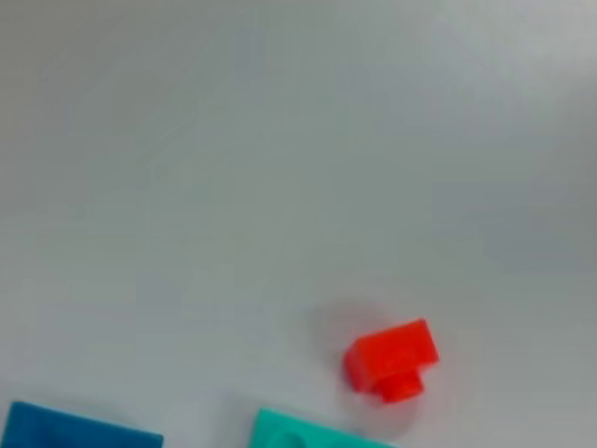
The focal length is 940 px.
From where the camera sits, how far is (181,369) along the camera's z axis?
0.653 feet

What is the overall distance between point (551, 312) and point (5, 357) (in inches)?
4.72

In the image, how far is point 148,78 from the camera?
8.72 inches

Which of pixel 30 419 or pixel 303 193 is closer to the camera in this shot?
pixel 30 419

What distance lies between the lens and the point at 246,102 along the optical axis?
0.223 metres

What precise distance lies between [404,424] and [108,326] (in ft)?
0.220

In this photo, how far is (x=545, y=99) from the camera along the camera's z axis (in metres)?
0.233

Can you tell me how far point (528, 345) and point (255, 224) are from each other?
66mm

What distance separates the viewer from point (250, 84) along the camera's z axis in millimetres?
225

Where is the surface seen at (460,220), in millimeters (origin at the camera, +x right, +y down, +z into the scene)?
(37, -1, 219)

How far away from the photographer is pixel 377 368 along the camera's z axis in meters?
0.191

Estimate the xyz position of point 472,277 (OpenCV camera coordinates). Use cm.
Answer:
(3.9, 1.2, 21.5)

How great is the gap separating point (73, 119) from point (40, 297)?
4.3 centimetres

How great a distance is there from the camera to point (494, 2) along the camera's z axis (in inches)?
9.47

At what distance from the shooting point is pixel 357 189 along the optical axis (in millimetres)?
219

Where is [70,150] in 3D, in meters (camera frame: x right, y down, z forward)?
(-0.052, -0.017, 0.213)

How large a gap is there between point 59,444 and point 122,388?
0.063 feet

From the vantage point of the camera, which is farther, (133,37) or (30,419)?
(133,37)

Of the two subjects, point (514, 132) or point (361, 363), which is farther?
point (514, 132)

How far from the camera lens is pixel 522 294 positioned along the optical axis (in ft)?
0.706

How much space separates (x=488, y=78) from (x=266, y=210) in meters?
0.064
